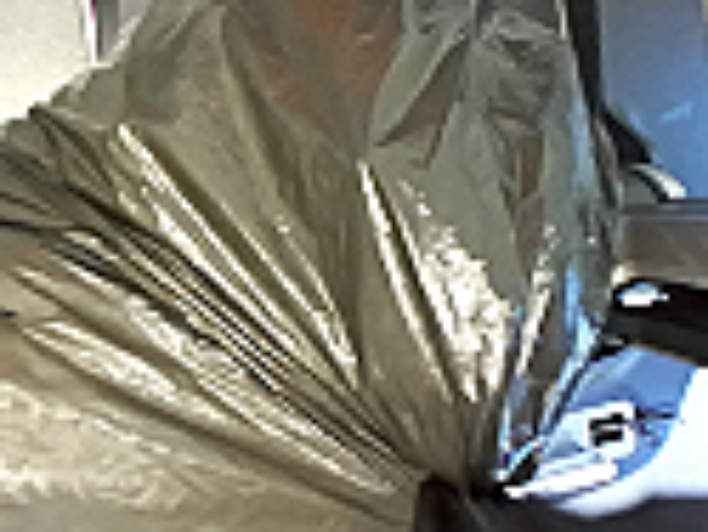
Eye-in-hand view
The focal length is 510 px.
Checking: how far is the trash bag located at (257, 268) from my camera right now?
13.2 cm, roughly.

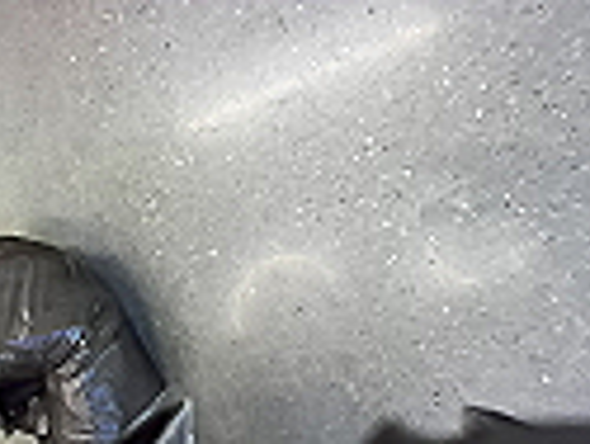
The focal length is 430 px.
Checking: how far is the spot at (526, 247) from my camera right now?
40.9 cm, roughly.

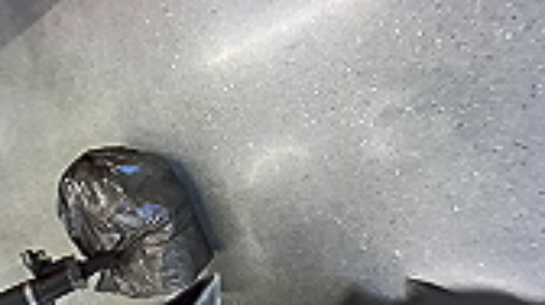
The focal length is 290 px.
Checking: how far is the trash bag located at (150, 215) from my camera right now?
59.8 cm, roughly.

